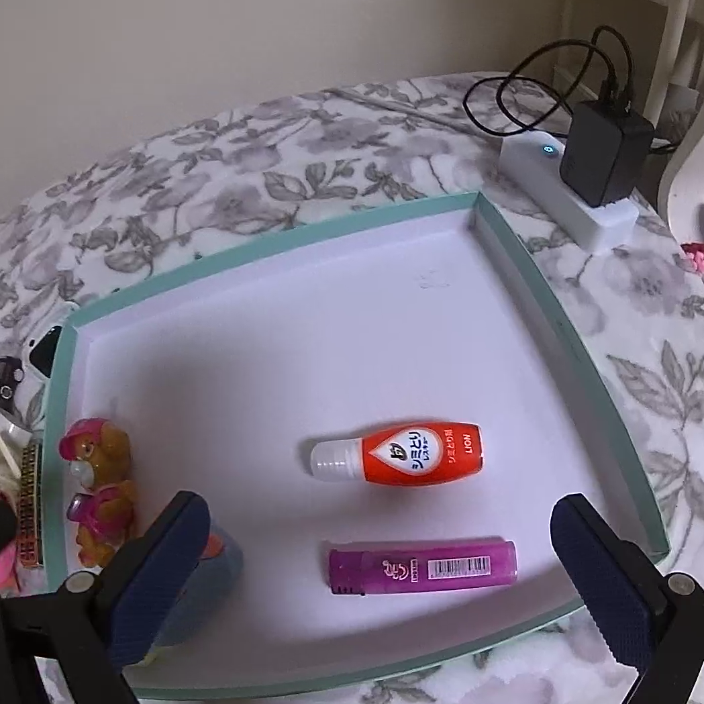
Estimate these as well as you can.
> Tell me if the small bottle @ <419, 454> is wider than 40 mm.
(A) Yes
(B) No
B
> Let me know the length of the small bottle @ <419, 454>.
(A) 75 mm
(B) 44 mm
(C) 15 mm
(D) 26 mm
A
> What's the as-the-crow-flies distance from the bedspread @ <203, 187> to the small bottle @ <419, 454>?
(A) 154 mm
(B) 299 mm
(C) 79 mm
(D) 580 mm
B
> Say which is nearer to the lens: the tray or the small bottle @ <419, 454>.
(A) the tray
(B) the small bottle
B
